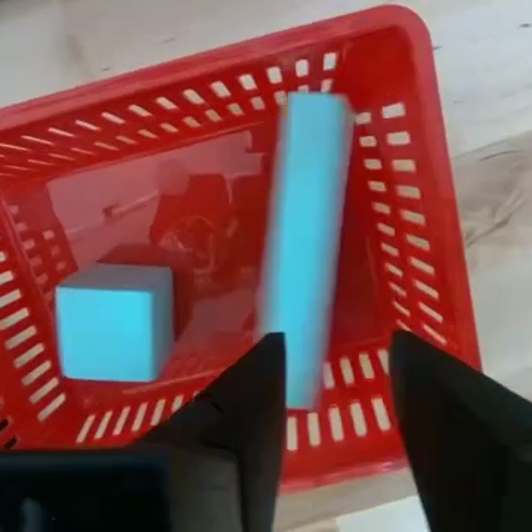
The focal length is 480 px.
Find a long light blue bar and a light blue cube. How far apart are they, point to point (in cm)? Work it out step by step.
Long light blue bar: pixel (311, 222), depth ~ 13.4 cm
Light blue cube: pixel (114, 321), depth ~ 14.5 cm
Difference in the image plane ~ 6.6 cm
Depth difference = 14.5 - 13.4 = 1.1 cm
Straight-line distance = sqrt(difference in the image plane**2 + depth difference**2) = sqrt(6.6**2 + 1.1**2) = 6.7 cm
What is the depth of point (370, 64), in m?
0.117
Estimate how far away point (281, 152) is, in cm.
13.4
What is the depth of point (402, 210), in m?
0.136
